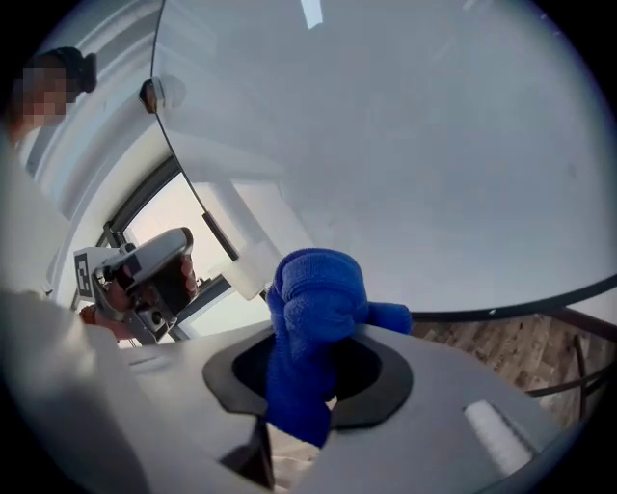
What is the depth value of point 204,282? Roughly 0.831 metres.
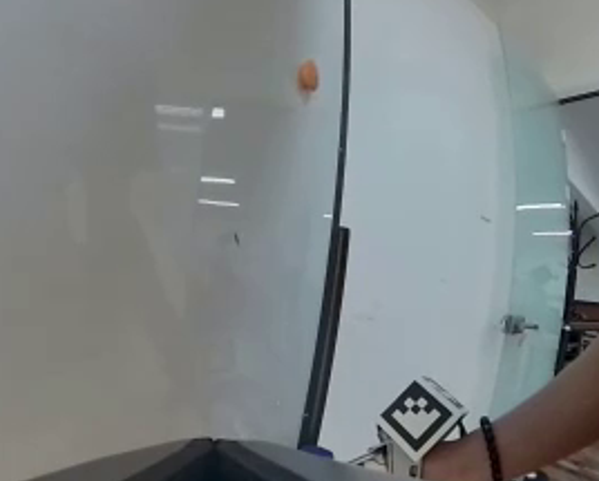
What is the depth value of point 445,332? Roughly 1.212 metres.
